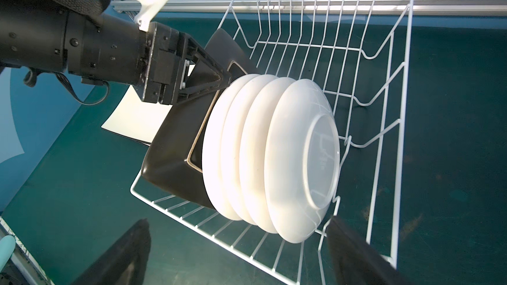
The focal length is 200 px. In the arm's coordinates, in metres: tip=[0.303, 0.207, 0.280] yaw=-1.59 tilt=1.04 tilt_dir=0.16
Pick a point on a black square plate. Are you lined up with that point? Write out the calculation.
Black square plate: pixel (174, 143)
Spot straight below the gripper: (271, 235)
Error right in the image ≈ -0.085 m
Error up in the image ≈ 0.079 m
Image right, in the arm's axes = (cos(yaw), sin(yaw)) = (cos(-1.59), sin(-1.59)) = (-0.019, -1.000)
Image up, in the arm's axes = (-sin(yaw), cos(yaw)) = (1.000, -0.019)
Move = error right · image right + error up · image up = -0.085 · (-0.019, -1.000) + 0.079 · (1.000, -0.019) = (0.081, 0.083) m
New position = tip + move = (0.303, 0.207) + (0.081, 0.083) = (0.384, 0.290) m
Length of the move = √(0.081² + 0.083²) = 0.116 m
Lined up (within 0.02 m)? 0.116 ≥ 0.02, so no
